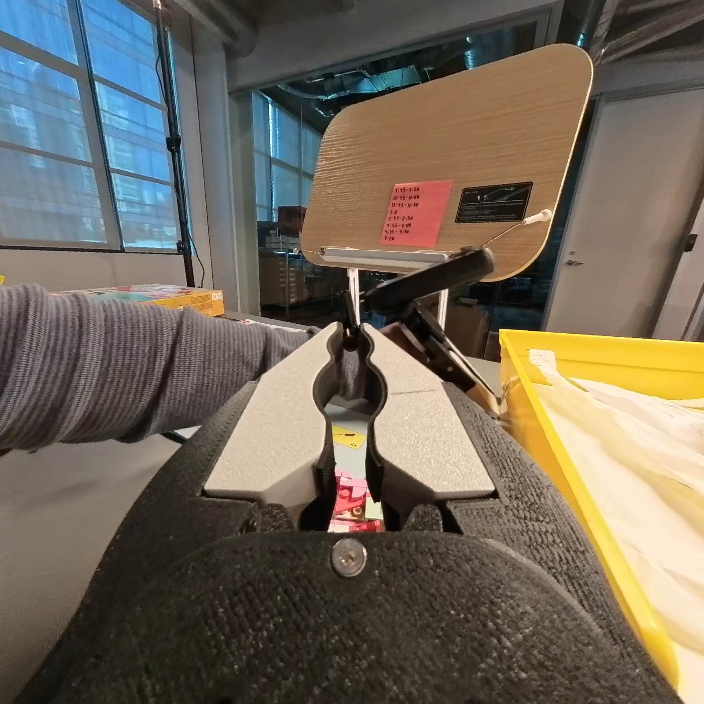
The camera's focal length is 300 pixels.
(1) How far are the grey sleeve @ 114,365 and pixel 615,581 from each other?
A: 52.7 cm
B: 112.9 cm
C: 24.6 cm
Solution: C: 24.6 cm
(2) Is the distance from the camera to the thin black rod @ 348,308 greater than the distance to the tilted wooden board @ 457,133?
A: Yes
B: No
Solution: B: No
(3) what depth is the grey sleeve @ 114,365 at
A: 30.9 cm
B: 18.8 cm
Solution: B: 18.8 cm
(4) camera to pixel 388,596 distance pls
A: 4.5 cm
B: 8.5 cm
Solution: A: 4.5 cm
